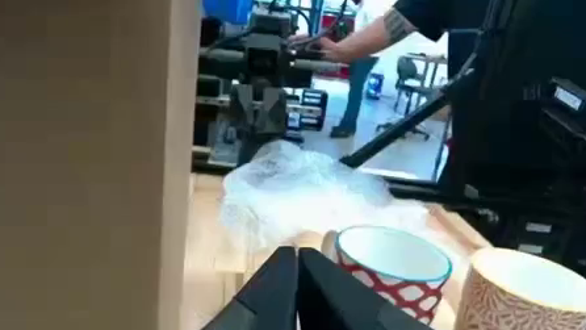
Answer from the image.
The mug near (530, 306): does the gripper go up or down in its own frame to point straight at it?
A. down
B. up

A.

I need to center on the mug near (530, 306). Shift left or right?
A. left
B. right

B.

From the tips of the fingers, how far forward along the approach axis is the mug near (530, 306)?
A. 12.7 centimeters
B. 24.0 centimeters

A.

